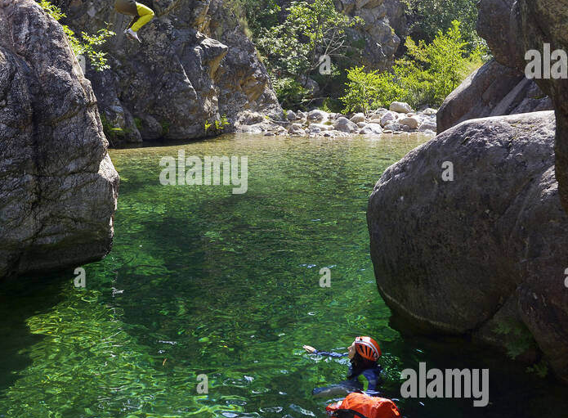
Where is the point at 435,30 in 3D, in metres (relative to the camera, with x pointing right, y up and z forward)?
(15.32, 18.32, 70.67)

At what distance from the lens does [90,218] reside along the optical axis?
48.0ft

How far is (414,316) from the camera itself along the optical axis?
39.6 ft

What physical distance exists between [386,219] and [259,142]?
28.7m

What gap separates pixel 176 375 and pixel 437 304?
4.55m

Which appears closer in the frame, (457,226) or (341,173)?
(457,226)

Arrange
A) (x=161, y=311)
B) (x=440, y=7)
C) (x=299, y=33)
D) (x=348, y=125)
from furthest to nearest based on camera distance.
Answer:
(x=440, y=7)
(x=299, y=33)
(x=348, y=125)
(x=161, y=311)

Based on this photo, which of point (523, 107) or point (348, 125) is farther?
point (348, 125)

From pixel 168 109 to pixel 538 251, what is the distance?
109 feet

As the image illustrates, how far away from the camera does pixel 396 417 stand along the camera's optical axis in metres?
8.86

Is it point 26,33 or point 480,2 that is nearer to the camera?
point 26,33

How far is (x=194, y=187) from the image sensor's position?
84.5ft

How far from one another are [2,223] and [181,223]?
23.5 feet

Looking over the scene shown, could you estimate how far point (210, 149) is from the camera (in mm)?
36651

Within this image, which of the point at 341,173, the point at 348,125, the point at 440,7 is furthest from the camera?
the point at 440,7

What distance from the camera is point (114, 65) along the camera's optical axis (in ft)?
129

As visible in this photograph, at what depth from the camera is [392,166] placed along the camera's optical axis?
12.9m

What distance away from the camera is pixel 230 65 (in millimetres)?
47334

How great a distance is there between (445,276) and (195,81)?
107 ft

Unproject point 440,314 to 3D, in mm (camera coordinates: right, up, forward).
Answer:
(2611, -1780, 11606)

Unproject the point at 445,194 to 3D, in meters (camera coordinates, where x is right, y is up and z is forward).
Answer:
(2.58, 0.24, 11.20)

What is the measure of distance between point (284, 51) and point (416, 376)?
48.3 meters

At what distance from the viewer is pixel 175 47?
4157 centimetres
